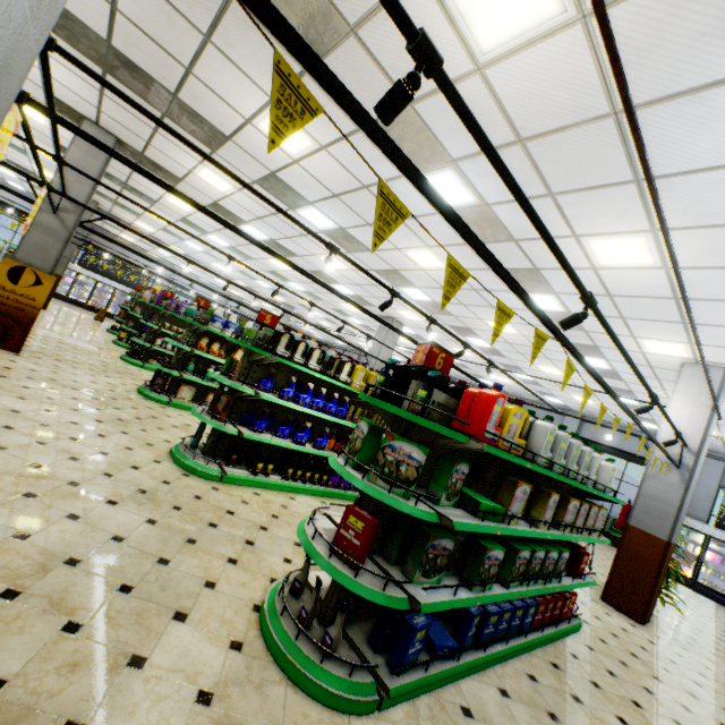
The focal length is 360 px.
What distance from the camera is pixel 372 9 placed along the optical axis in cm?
314

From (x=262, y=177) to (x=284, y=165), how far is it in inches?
38.7

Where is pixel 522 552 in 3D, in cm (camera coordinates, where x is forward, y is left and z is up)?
(351, -155, -184)

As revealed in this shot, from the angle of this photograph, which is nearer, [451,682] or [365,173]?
[451,682]

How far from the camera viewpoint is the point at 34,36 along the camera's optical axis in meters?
1.06

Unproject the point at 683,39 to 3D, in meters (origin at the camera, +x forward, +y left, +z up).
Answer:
(2.49, -2.20, 2.22)

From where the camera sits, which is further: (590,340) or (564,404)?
(564,404)

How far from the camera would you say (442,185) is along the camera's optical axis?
16.6ft

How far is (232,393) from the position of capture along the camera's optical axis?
18.1ft

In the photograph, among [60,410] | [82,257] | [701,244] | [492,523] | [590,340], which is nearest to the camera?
[492,523]

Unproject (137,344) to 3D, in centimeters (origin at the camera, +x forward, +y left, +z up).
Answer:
(1380, 856, 67)

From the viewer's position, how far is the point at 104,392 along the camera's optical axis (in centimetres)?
702

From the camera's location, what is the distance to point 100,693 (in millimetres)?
1849

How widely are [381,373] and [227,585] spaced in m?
2.20

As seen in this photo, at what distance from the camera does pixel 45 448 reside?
159 inches

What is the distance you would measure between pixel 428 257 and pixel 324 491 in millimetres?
4979

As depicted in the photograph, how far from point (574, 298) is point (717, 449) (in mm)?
12101

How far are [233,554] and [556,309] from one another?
7.16 meters

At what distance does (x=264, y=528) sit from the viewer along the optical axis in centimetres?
429

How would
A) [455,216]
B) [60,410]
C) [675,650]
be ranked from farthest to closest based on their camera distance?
[675,650] → [60,410] → [455,216]

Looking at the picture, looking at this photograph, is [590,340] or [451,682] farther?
[590,340]

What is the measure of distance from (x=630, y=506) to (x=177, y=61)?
35.4 feet

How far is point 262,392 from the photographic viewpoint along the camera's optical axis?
541cm
